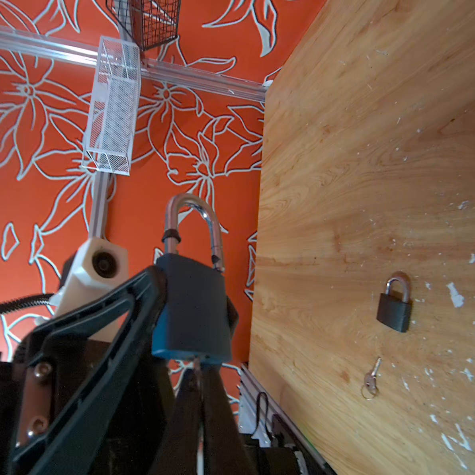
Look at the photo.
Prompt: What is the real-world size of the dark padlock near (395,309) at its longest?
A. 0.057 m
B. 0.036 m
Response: A. 0.057 m

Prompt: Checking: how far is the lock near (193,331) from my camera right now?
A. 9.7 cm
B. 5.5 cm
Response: A. 9.7 cm

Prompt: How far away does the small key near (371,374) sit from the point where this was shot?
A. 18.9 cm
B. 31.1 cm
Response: B. 31.1 cm

